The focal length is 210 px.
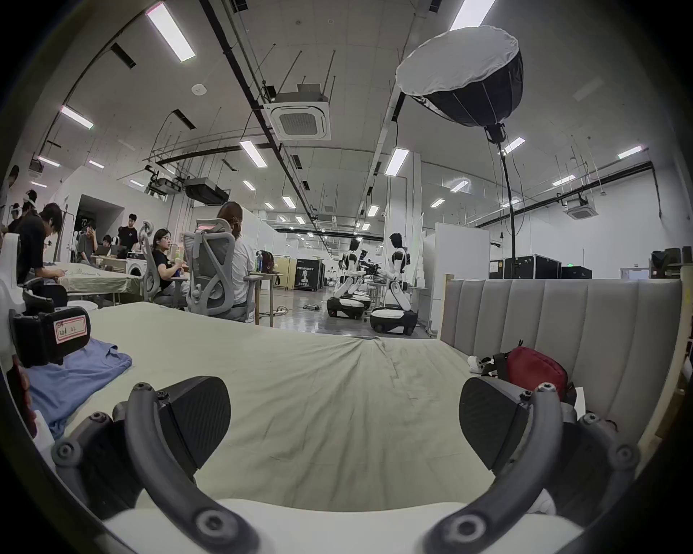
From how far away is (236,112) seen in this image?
384.6 centimetres

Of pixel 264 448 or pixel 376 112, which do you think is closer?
pixel 264 448

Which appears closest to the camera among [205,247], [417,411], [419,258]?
[417,411]

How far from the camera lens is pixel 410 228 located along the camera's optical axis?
237.62 inches

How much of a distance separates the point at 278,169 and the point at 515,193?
29.129 feet

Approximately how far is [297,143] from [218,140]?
264.9 cm

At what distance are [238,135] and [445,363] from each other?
7183 mm

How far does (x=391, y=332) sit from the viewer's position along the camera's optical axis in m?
2.990

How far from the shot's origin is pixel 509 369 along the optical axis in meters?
0.414

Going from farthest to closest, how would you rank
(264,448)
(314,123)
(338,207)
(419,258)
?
1. (338,207)
2. (419,258)
3. (314,123)
4. (264,448)

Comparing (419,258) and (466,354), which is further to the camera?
(419,258)

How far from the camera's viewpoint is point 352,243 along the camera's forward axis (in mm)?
4185

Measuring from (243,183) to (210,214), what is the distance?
5.640ft

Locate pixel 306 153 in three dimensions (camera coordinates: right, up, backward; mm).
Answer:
(-1372, 4224, -6148)

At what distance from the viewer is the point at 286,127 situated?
2.866 m

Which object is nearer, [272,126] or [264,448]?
[264,448]

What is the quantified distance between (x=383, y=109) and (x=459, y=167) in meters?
3.725

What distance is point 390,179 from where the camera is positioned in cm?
614.1

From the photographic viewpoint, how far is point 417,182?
598.0 cm

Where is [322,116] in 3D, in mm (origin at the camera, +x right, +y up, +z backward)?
(-391, 2565, -2613)

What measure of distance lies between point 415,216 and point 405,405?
6320 mm

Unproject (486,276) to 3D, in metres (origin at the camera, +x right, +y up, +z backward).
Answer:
(2.308, 0.018, -2.889)

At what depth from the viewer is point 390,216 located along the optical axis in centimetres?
616.0
